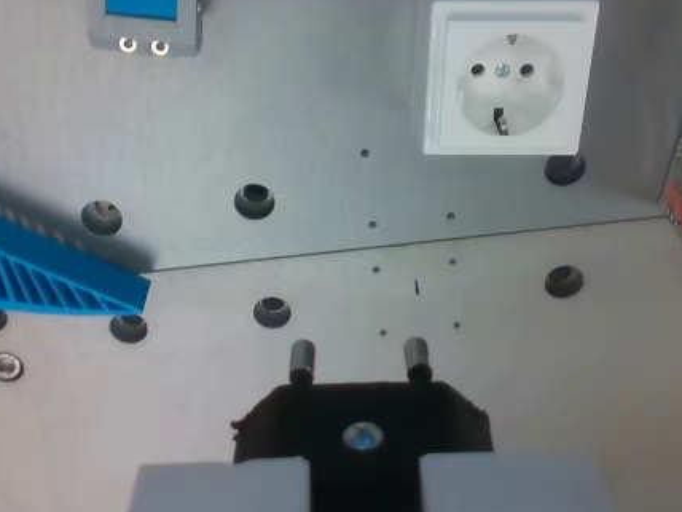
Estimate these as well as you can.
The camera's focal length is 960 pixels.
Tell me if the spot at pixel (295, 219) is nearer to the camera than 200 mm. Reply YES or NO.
NO
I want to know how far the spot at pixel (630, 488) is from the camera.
I'd say 53.2 cm.
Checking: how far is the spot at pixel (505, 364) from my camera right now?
Maybe 48.7 cm.
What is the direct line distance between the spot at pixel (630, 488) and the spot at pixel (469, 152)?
About 25.4 cm apart.
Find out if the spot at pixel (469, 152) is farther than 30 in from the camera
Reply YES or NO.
NO
